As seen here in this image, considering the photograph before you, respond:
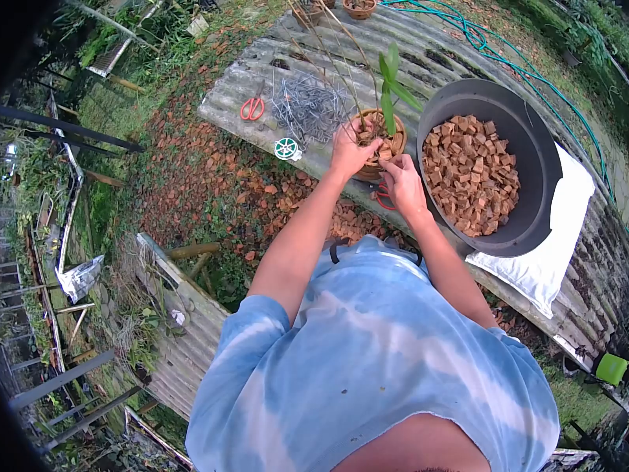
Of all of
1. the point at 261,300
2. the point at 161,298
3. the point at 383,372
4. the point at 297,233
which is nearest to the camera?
the point at 383,372

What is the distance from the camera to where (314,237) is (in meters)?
0.421

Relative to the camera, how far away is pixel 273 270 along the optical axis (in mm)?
357

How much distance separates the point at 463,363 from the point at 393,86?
0.309 metres

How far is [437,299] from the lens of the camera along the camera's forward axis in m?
0.317

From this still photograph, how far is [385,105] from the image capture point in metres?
0.282

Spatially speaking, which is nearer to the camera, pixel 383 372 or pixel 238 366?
pixel 383 372

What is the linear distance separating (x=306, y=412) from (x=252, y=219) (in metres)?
1.405

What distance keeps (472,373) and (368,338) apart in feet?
0.385

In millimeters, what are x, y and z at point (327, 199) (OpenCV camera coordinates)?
(24, -68, 454)

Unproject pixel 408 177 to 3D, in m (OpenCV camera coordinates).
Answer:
(0.187, -0.119, 0.453)

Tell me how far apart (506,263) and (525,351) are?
1.821 feet

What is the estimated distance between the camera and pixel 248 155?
1464 mm

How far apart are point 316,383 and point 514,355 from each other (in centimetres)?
24.7

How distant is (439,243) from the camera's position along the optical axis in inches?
16.41

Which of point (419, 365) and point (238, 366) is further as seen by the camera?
point (238, 366)

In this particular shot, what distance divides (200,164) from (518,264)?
1.843m

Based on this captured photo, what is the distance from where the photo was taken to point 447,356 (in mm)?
195

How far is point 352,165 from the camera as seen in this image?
1.584 feet

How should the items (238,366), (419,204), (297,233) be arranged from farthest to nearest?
(419,204) > (297,233) > (238,366)

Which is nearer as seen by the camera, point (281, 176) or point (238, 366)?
point (238, 366)

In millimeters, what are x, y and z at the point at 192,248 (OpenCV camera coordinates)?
(-675, 62, 1213)

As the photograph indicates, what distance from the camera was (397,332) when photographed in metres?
0.243
